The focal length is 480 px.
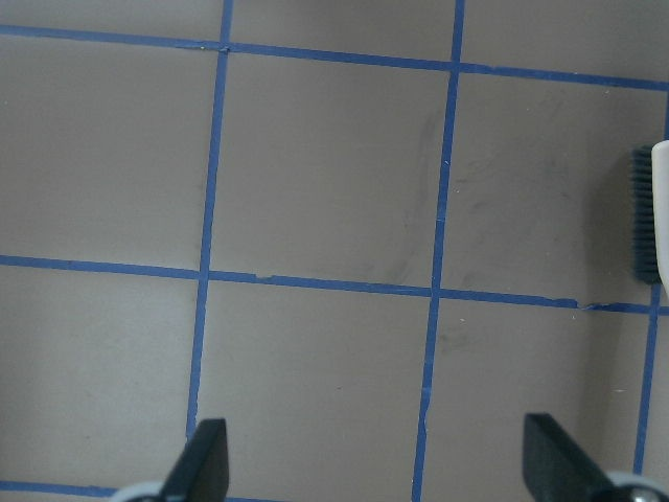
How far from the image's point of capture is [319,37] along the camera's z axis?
50.6 cm

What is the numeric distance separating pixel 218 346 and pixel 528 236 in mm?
348

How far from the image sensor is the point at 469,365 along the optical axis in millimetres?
516

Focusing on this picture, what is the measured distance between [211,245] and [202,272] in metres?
0.030

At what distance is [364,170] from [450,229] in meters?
0.110

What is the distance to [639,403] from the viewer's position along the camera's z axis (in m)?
0.520

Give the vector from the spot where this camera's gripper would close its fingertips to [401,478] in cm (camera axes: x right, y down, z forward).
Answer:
(5.5, 18.7, 35.7)

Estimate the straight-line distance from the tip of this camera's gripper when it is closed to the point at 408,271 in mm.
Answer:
360

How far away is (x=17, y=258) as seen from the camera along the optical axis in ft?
1.650

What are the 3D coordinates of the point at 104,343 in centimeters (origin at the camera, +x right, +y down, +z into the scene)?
(-24.9, 10.1, 50.8)

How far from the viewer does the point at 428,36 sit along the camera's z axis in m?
0.508

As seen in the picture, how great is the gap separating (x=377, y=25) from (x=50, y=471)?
58.5 cm

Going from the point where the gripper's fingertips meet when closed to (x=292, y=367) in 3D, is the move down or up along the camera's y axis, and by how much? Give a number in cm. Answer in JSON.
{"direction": "down", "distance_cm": 6.7}

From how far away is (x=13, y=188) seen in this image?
0.502 meters

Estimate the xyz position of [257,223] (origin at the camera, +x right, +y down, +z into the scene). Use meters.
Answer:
(-0.087, -0.026, 0.508)

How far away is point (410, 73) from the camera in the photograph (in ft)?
1.668

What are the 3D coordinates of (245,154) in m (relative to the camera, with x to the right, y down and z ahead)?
(-0.100, -0.098, 0.507)

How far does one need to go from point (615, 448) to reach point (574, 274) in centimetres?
19.4

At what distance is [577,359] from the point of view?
51.8cm

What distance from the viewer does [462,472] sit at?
0.518 m

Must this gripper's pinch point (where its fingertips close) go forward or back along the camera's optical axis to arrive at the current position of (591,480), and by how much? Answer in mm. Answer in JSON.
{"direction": "back", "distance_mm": 50}

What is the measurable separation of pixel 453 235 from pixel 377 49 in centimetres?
21.1
